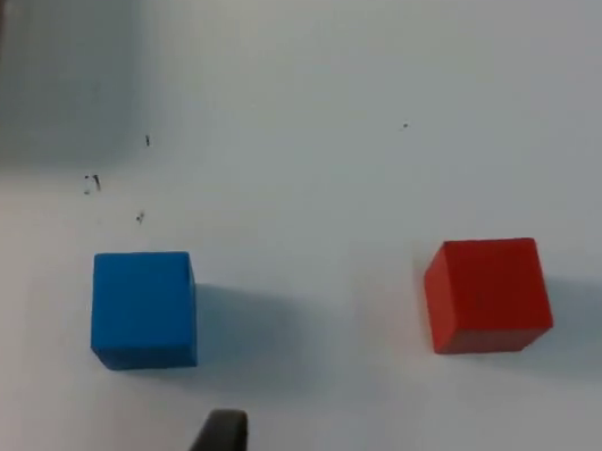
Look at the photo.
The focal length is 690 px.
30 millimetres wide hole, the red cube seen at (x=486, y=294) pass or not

No.

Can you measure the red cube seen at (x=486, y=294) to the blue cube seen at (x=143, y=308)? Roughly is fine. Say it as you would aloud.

One hundred seventy-two millimetres.

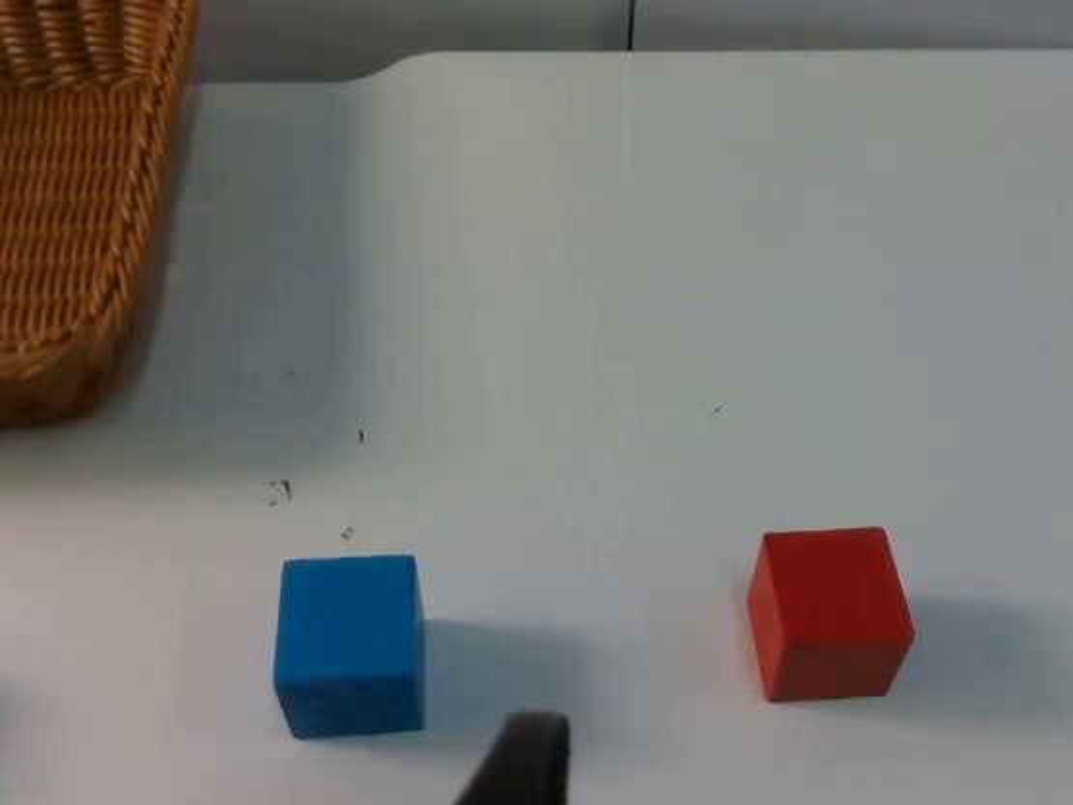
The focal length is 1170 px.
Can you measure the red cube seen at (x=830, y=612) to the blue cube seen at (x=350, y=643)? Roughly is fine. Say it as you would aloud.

One hundred seventy-three millimetres.

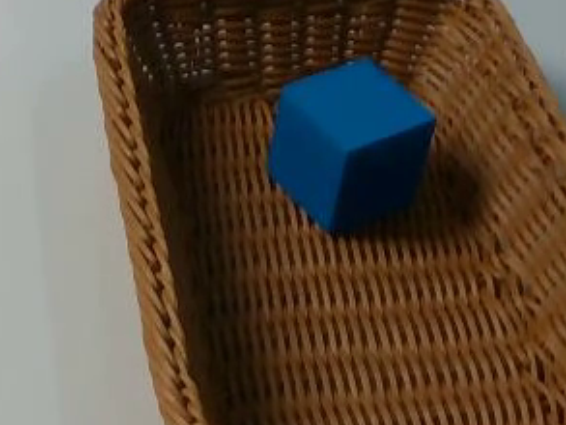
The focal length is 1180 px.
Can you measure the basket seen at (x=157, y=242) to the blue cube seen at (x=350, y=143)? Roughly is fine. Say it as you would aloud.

One hundred four millimetres.

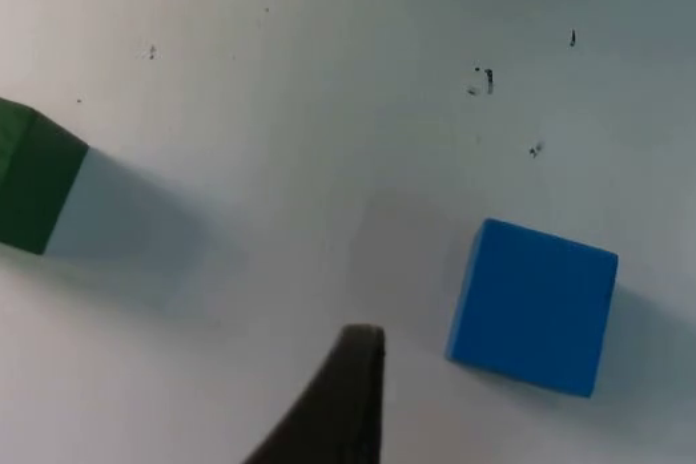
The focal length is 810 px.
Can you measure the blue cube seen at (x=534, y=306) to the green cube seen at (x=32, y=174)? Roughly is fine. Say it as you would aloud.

One hundred ninety millimetres.

